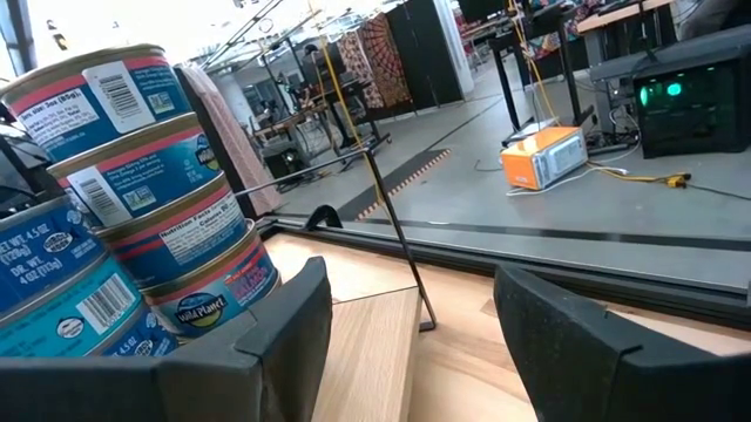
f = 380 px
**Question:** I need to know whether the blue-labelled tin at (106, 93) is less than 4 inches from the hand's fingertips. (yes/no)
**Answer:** no

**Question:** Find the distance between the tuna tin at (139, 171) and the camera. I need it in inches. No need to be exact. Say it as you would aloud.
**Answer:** eight inches

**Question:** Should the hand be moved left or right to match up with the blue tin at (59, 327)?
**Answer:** left

